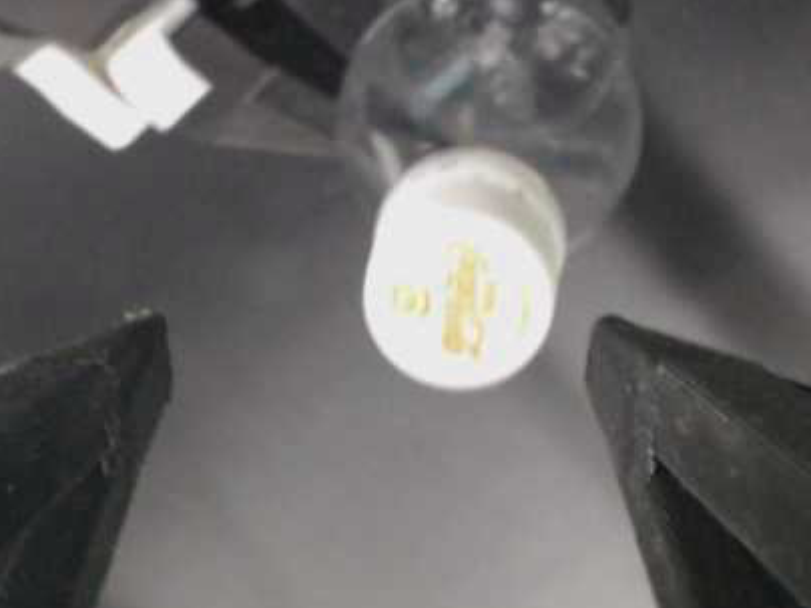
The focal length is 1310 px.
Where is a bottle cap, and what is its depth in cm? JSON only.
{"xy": [468, 235], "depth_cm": 20.4}
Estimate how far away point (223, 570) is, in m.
0.497
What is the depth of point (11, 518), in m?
0.104
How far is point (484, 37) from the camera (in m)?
0.266
